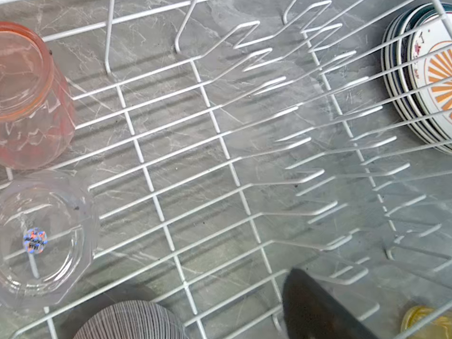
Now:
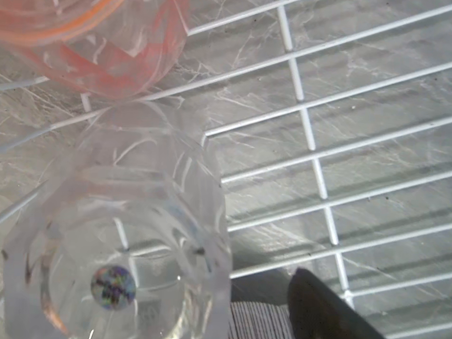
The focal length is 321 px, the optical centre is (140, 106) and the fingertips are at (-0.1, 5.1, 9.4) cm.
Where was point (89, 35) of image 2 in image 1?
[20, 124]
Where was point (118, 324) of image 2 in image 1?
[37, 263]
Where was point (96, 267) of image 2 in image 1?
[24, 231]
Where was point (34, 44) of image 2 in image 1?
out of view
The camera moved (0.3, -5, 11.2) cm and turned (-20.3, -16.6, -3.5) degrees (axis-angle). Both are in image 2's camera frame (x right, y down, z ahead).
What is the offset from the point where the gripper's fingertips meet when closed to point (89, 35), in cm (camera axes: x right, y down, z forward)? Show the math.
Match in image 1: (20, 124)
Lens distortion: small, but non-square pixels can throw off triangulation
Depth by eye: about 8.7 cm
Right of the camera = (x - centre x) * depth / focal length = (89 - 140) * 8.7 / 321 = -1.4 cm
Down from the camera = (y - centre y) * depth / focal length = (35 - 106) * 8.7 / 321 = -1.9 cm
Offset = (right, down, depth) - fingertips = (-1.4, -1.9, 8.7) - (-0.1, 5.1, 9.4) = (-1.3, -7.0, -0.7) cm
Is that point where the fingertips would close? no
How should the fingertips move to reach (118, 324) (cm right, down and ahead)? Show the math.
Match in image 1: (37, 263)
Lens distortion: small
With the camera's turn undone = (37, 263) rotated by (20.3, 16.6, 3.5) degrees = (134, 131)
Shift in y = 131 - 324 = -193 px
Pixels from centre = 131 - 106 = 25 px
Depth = (focal length * move down - pixels from centre * move ahead) / shift = (321 * (-5) - 25 * 11.2) / (-193) = (-1605 - 280) / (-193) = -1885 / (-193) = 9.8 cm
Right of the camera: about -0.6 cm
Down from the camera: about 6.2 cm
Offset = (right, down, depth) - fingertips = (-0.6, 6.2, 9.8) - (-0.1, 5.1, 9.4) = (-0.5, 1.1, 0.4) cm
Is that point where the fingertips would close? maybe
